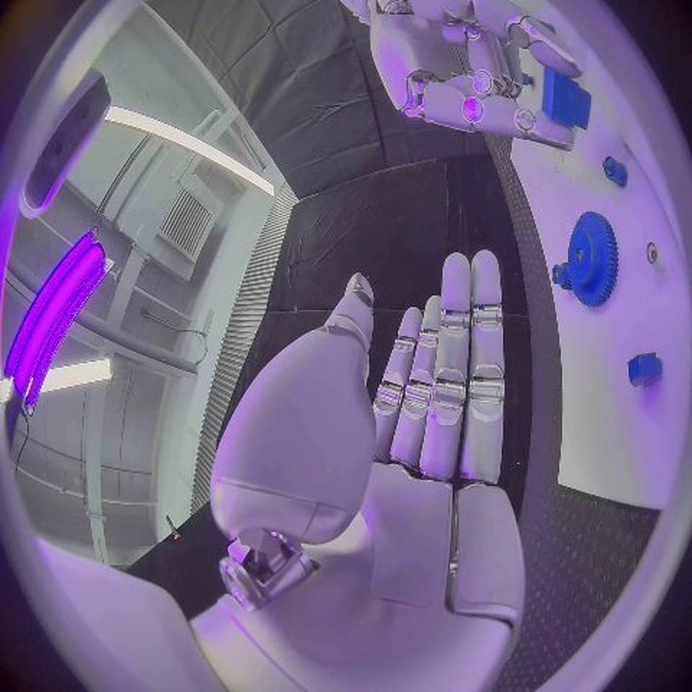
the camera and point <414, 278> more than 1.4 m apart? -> No
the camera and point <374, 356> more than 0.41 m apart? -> Yes
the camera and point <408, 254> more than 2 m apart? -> No
